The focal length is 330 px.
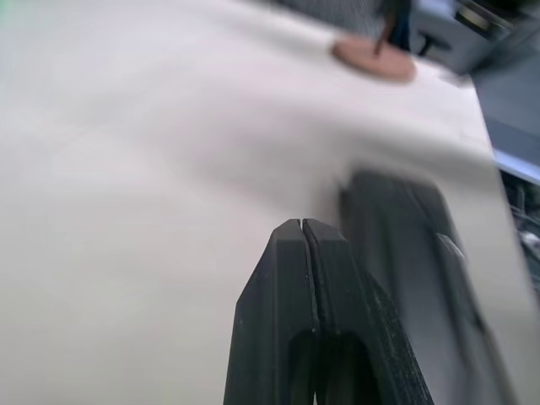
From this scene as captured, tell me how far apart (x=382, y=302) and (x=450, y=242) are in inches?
8.85

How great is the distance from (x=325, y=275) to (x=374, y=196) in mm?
209

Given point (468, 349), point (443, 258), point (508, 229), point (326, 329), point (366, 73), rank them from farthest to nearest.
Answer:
point (366, 73)
point (508, 229)
point (443, 258)
point (468, 349)
point (326, 329)

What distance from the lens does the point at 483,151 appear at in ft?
1.324

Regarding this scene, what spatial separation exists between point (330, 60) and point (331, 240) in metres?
0.460

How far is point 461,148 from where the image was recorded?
0.392 metres

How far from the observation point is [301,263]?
2.71 inches

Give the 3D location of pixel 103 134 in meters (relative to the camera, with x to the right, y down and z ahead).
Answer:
(-0.129, -0.055, 0.256)

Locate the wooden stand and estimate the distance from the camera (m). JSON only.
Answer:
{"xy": [375, 60], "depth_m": 0.502}

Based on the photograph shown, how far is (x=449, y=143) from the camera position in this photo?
1.281ft

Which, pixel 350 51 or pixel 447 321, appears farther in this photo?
pixel 350 51

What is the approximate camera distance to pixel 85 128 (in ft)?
0.839

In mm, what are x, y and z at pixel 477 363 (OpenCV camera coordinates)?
(119, 90, 187)

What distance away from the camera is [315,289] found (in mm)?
63

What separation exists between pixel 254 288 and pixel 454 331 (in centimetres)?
17.8

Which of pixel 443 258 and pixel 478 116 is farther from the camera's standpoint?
pixel 478 116

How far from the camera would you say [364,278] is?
0.065 metres

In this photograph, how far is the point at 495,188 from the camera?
0.349 m
